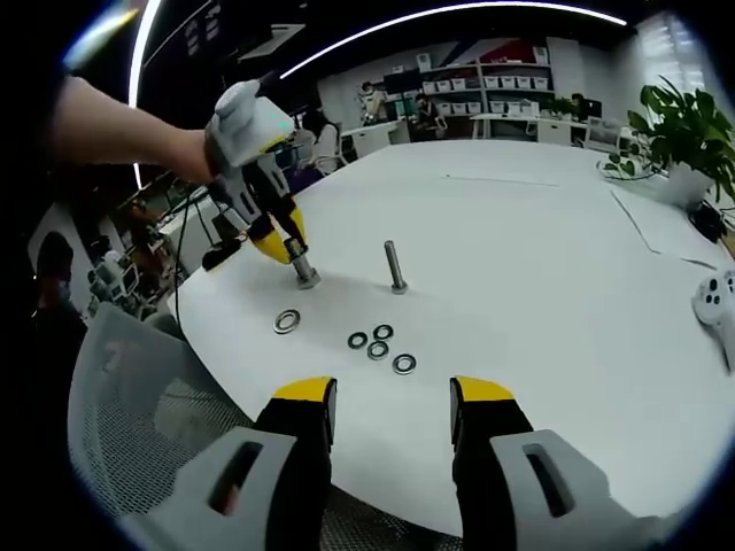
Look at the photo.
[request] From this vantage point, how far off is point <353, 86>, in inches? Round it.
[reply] 164 inches from the camera.
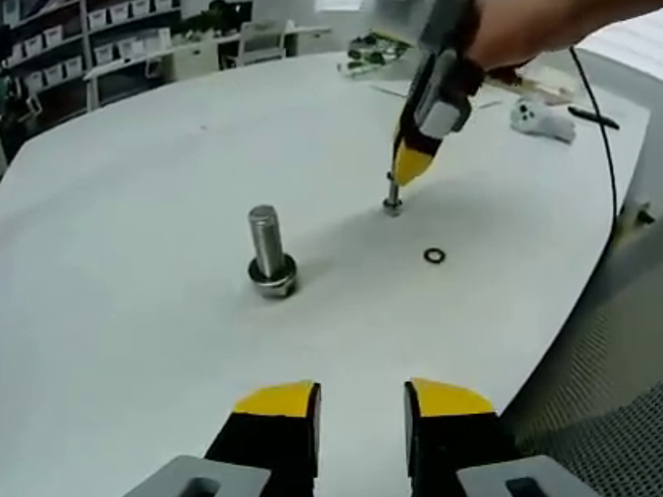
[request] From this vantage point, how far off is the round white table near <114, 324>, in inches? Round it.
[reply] 9 inches from the camera.
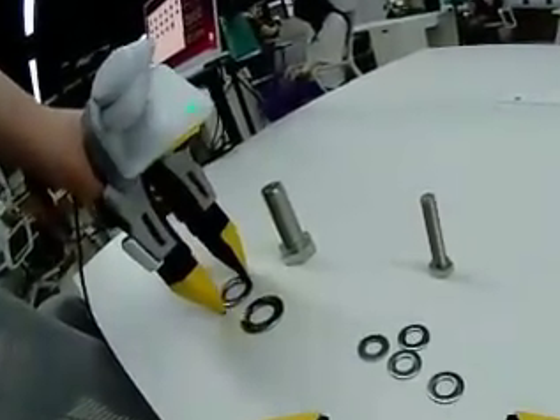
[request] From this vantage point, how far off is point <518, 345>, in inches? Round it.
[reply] 6 inches from the camera.
